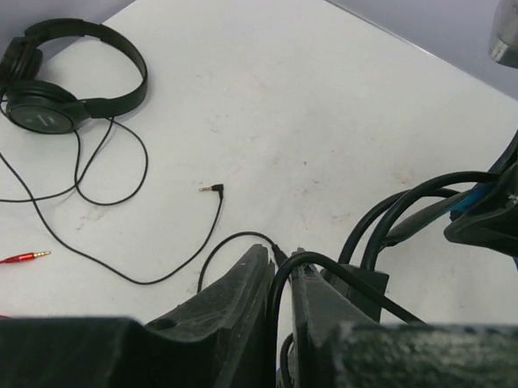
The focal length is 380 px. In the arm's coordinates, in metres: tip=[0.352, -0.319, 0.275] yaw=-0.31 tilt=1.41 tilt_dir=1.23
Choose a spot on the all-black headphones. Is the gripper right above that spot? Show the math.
All-black headphones: at (46, 109)
Where the gripper would land: (247, 357)
Gap right in the picture ≈ -0.235 m
Gap up in the picture ≈ 0.232 m
Picture right, in the arm's axes = (cos(yaw), sin(yaw)) = (cos(-0.31), sin(-0.31)) = (0.952, -0.305)
Picture up, in the arm's axes = (-sin(yaw), cos(yaw)) = (0.305, 0.952)
Move = gap right * picture right + gap up * picture up = -0.235 * (0.952, -0.305) + 0.232 * (0.305, 0.952) = (-0.153, 0.293) m
Target = tip + move = (0.352, -0.319) + (-0.153, 0.293) = (0.199, -0.026) m
Length of the move = sqrt((-0.153)^2 + 0.293^2) = 0.331 m
Lined up (within 0.02 m)? 0.331 >= 0.02, so no
